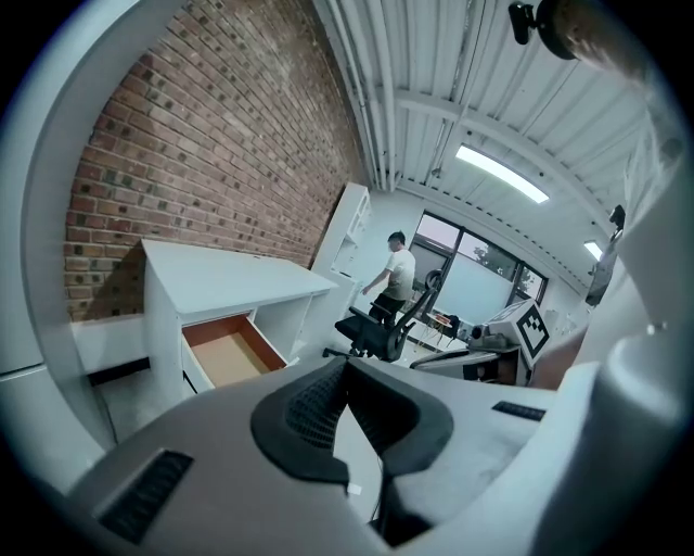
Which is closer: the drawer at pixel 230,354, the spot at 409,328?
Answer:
The nearer one is the drawer at pixel 230,354.
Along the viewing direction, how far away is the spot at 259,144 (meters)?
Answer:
It's roughly 0.788 m from the lens.
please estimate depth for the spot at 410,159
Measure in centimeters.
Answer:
The depth is 230.7 cm.
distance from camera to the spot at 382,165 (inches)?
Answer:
Roughly 89.8 in.
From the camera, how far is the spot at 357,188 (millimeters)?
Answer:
It's 2012 mm away.
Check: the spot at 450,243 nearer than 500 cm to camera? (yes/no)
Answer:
Yes
